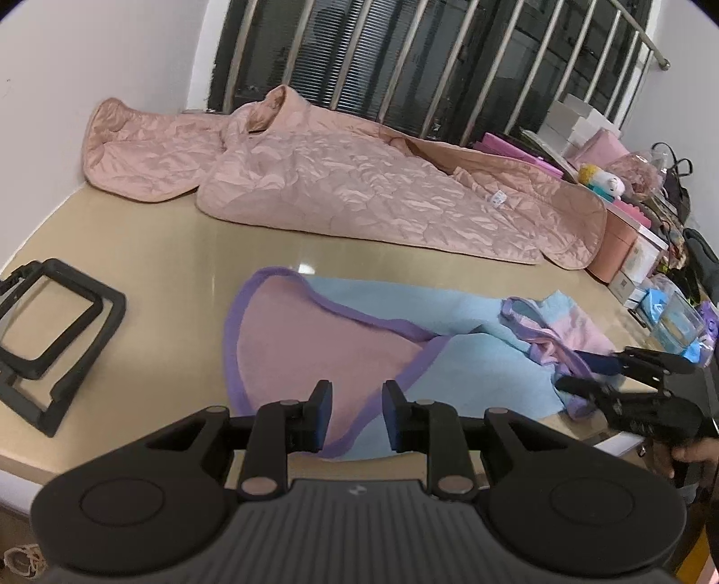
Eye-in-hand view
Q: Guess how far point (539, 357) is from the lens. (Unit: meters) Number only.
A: 0.275
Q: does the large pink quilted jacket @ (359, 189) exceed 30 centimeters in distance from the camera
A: yes
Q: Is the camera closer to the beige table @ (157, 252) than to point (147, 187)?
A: yes
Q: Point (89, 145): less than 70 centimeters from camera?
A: yes
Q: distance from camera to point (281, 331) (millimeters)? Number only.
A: 225
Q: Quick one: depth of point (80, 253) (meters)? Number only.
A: 0.225
